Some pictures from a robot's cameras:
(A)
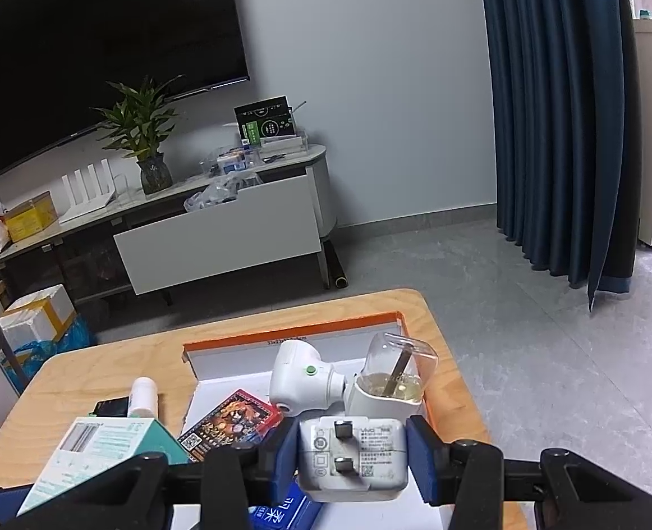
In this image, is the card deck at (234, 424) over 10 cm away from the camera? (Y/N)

Y

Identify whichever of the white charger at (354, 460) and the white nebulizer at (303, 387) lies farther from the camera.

the white nebulizer

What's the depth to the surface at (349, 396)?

28.8 cm

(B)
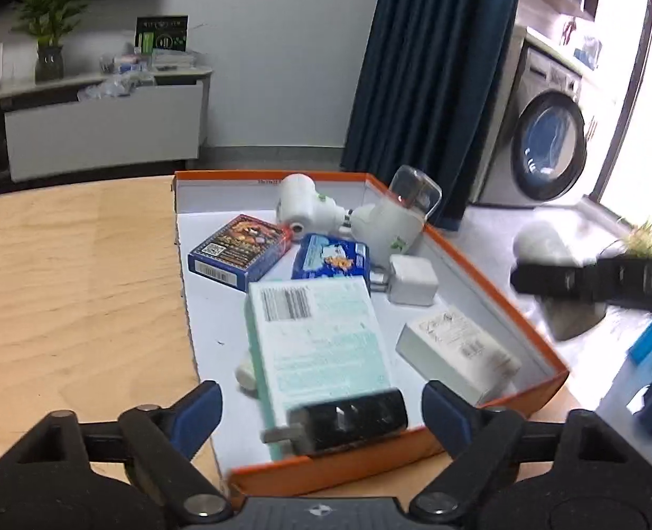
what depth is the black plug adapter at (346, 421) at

15.9 cm

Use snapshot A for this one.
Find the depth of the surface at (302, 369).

34.3 cm

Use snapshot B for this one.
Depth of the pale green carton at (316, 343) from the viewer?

20.0 cm

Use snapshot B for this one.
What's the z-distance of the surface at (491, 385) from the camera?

22.8 cm

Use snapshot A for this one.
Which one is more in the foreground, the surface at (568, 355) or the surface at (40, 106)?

the surface at (568, 355)

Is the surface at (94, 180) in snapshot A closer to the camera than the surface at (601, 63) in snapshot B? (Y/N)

Y

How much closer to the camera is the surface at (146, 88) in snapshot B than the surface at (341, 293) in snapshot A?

39.8 cm

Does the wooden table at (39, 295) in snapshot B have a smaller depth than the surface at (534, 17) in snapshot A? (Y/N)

Y

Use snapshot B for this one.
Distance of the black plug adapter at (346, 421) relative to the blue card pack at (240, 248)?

20.2 cm

